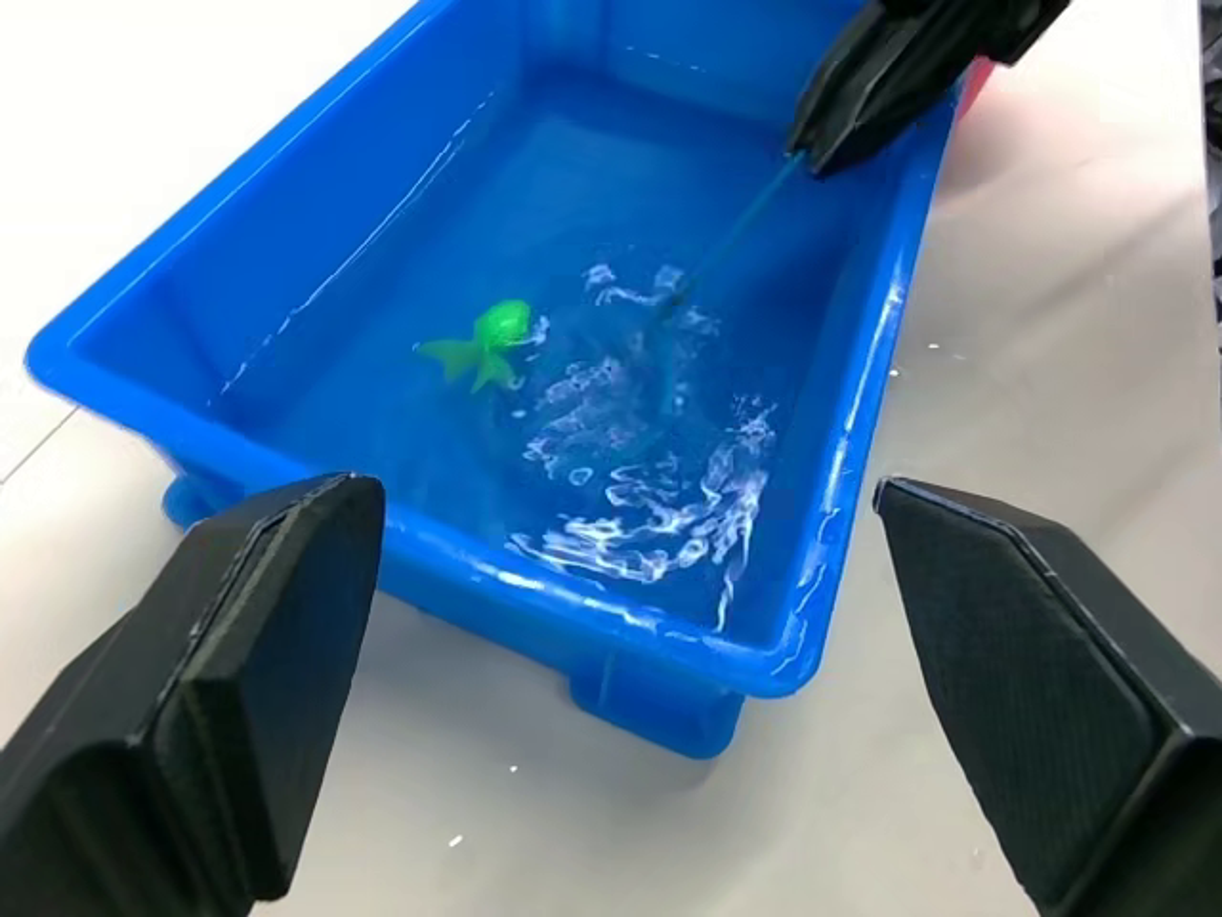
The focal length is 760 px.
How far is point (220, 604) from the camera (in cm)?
6.2
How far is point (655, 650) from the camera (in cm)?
14.6
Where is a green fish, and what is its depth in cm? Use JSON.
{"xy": [503, 329], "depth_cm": 25.1}
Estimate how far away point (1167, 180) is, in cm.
37.6
